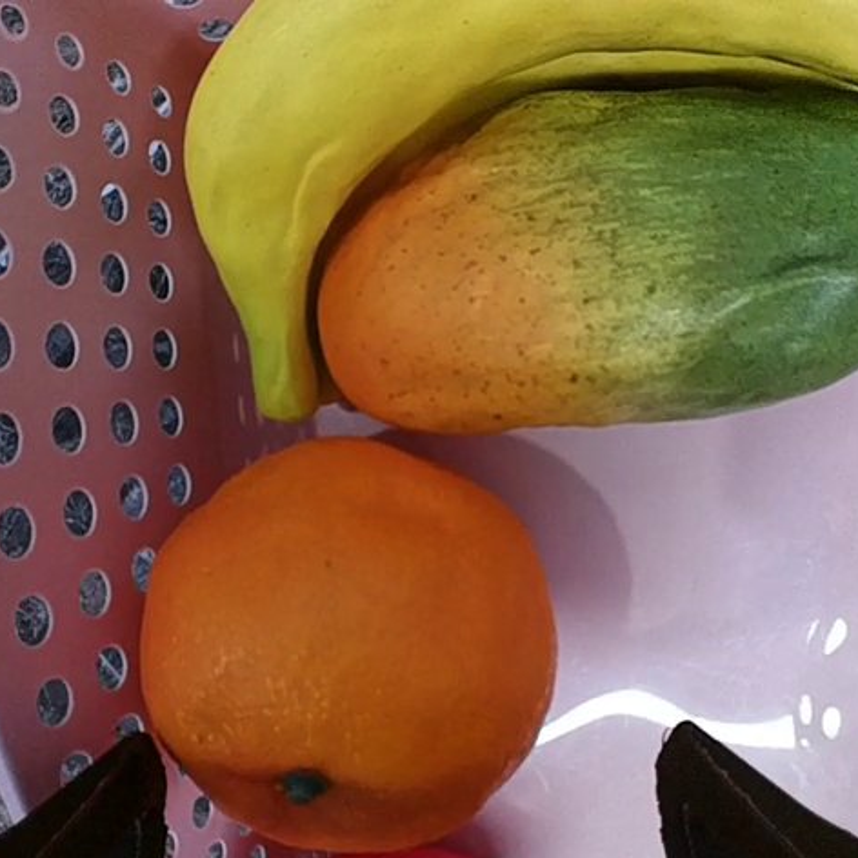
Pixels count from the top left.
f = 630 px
[request] If you pan a magnifier upward starting at the photo's bottom edge, which of the orange located at x=346, y=648 or the banana does it pass over first?
a) the banana
b) the orange
[reply] b) the orange
[request] Suppose the gripper picks items starting from the bottom of the frame and working up. Which of the banana or the orange located at x=346, y=648 does it pick second?
a) the banana
b) the orange
[reply] a) the banana
